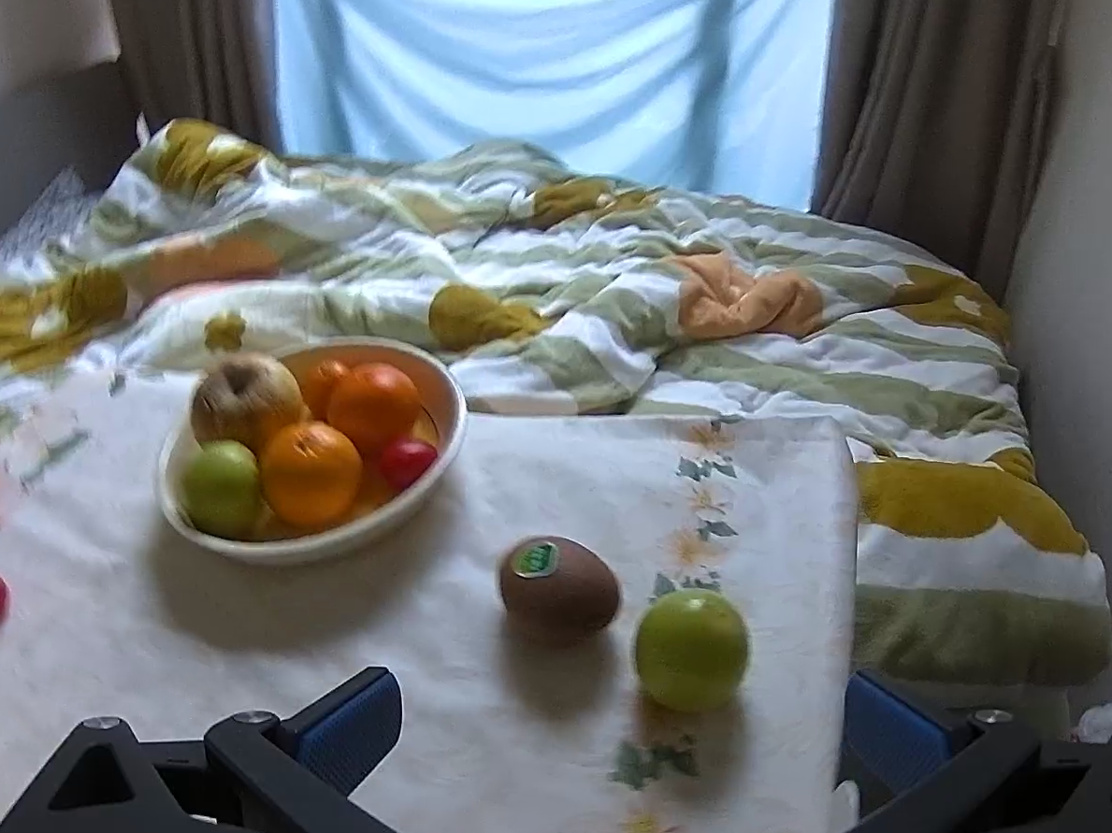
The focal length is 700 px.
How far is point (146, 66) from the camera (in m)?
1.154
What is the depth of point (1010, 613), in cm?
47.1
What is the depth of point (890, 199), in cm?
121.5
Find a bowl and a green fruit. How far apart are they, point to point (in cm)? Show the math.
Bowl: at (444, 400), depth ≈ 41.5 cm
Green fruit: at (693, 637), depth ≈ 28.0 cm
Difference across the image ≈ 18.1 cm
Depth difference = 41.5 - 28.0 = 13.5 cm
Straight-line distance = sqrt(difference across the image^2 + depth difference^2) = sqrt(18.1^2 + 13.5^2) = 22.6 cm
